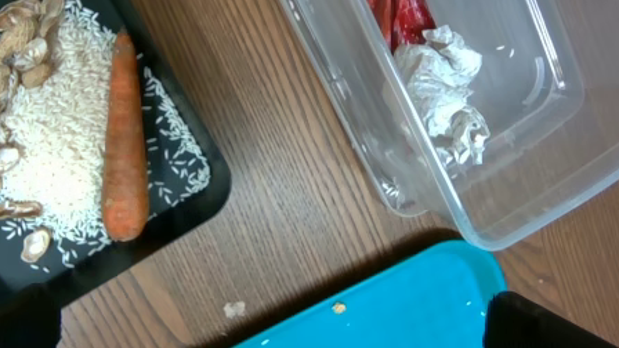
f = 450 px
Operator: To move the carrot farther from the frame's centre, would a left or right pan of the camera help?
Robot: right
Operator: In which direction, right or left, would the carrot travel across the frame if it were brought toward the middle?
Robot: right
